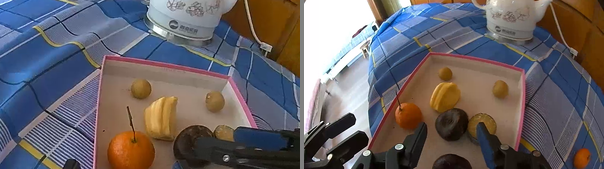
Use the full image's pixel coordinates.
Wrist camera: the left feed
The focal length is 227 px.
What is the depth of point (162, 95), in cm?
28.9
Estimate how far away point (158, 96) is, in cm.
28.6
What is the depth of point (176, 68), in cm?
29.5
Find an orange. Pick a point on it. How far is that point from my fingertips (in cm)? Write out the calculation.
Where the fingertips would meet: pixel (124, 164), depth ~ 13.1 cm
Orange: pixel (130, 154), depth ~ 18.2 cm
Forward = object depth - fingertip depth = 18.2 - 13.1 = 5.1 cm
Right of the fingertips ~ 0.5 cm
Down from the fingertips ~ 0.5 cm
Straight-line distance = sqrt(forward**2 + right**2 + down**2) = sqrt(5.1**2 + 0.5**2 + 0.5**2) = 5.1 cm
